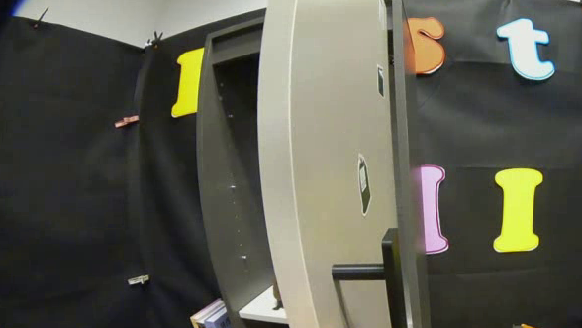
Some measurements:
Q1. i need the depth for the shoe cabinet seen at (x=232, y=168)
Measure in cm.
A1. Somewhere near 71 cm.

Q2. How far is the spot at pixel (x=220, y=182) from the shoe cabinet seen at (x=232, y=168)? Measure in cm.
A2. The distance is about 5 cm.

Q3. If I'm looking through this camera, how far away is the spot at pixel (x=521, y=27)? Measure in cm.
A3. Close to 83 cm.

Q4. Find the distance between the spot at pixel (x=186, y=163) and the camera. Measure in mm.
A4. Roughly 1252 mm from the viewpoint.

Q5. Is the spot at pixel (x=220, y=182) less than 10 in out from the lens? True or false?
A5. False.

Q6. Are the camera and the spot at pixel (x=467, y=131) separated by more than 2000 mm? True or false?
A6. False.

